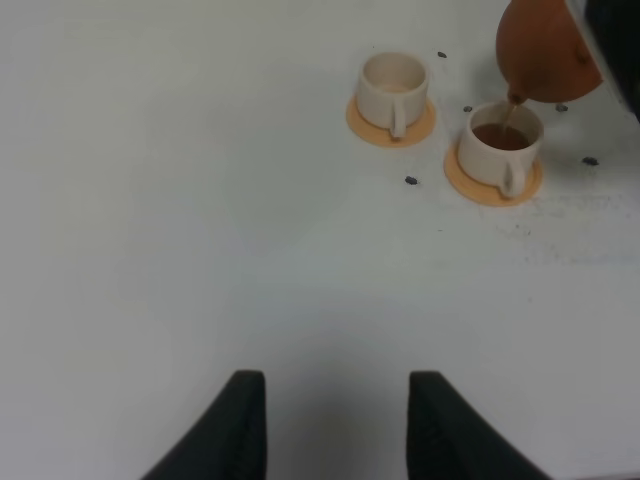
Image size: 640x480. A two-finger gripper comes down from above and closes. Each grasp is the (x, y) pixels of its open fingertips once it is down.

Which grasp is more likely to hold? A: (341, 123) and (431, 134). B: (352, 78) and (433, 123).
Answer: B

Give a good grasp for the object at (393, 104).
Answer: [[344, 90], [439, 97]]

